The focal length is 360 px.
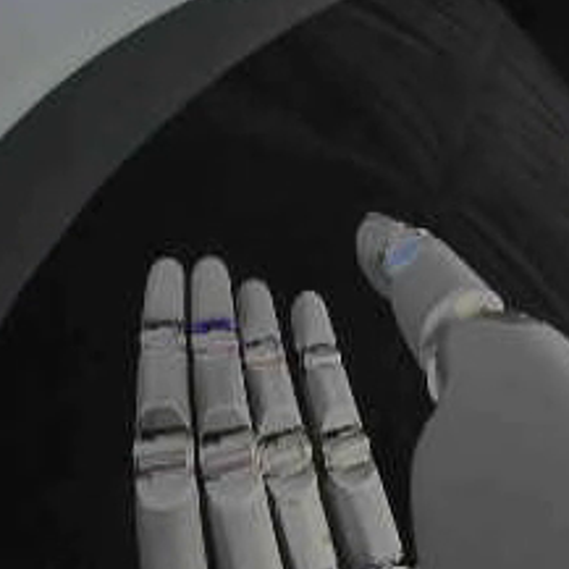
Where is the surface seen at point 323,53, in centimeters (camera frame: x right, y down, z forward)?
(8.0, -53.9, 97.9)

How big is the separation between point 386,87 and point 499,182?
43.6cm

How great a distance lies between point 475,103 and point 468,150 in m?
0.300

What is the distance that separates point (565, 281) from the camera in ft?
2.964

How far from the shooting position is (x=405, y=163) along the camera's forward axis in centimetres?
87.7

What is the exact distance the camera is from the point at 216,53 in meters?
0.338

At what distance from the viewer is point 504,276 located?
2.684 ft

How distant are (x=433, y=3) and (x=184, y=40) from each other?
5.580 feet

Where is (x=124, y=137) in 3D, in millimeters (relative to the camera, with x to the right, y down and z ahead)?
(-134, -97, 283)

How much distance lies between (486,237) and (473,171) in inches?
8.15

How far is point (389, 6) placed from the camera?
50.51 inches

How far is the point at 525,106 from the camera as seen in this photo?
1.353 meters

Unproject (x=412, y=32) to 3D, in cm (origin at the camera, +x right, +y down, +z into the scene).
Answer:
(43.6, -81.8, 123.8)

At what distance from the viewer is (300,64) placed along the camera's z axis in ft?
3.025

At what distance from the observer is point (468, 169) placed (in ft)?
3.157

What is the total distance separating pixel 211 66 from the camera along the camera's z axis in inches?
13.58

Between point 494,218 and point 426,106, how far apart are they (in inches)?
14.50
